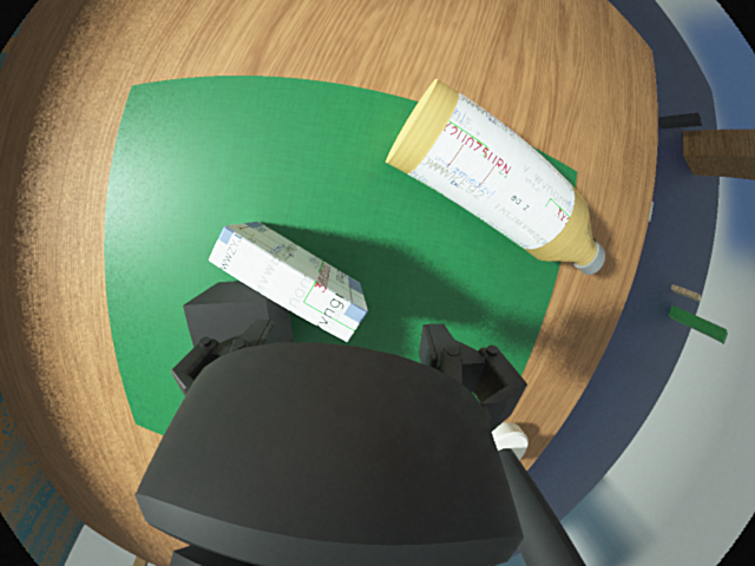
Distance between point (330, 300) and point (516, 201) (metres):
0.117
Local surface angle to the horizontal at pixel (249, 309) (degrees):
0
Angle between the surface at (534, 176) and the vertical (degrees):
86
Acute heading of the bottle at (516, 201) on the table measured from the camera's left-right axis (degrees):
27
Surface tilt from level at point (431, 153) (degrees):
43
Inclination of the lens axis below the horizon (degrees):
74
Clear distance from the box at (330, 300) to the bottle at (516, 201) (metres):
0.076
